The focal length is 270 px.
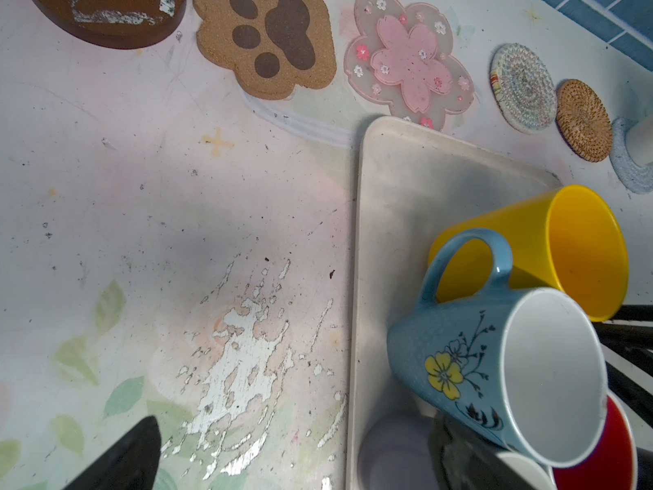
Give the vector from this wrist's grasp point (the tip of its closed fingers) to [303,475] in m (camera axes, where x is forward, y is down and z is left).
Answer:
(0.098, 0.098, 0.005)

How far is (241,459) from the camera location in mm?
172

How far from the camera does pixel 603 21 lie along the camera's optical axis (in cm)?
51.7

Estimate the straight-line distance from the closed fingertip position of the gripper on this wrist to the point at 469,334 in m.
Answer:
0.109

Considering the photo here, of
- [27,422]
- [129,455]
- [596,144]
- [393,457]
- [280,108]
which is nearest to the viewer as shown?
[129,455]

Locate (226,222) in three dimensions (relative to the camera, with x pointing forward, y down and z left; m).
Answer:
(0.198, -0.014, 0.076)

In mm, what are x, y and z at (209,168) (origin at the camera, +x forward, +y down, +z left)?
(200, -52, 89)

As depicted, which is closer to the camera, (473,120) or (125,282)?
(125,282)

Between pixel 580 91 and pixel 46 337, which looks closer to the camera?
pixel 46 337

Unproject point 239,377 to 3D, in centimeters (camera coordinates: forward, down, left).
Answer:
(18.2, 8.8, 6.2)

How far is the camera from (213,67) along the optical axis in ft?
0.710

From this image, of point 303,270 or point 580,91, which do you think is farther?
point 580,91

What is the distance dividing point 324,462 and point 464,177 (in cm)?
28.0

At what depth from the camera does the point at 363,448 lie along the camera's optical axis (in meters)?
0.207

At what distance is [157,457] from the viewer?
81mm

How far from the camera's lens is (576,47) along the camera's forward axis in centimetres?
45.1

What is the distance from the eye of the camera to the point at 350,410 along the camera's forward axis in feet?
0.672

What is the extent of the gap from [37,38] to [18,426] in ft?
0.739

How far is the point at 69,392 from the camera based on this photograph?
140 mm

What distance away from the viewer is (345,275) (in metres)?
0.232

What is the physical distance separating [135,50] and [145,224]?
0.121 m

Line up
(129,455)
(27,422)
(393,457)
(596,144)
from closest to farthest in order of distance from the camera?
(129,455) → (27,422) → (393,457) → (596,144)

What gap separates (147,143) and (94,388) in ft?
0.503

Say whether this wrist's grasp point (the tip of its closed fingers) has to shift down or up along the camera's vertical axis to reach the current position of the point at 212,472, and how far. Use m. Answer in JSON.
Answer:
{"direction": "down", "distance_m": 0.082}

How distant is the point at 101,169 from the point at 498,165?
0.375m

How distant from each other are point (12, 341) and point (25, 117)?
129 millimetres

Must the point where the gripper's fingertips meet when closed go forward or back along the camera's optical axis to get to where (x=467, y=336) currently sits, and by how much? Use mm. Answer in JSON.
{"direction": "forward", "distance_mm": 65}
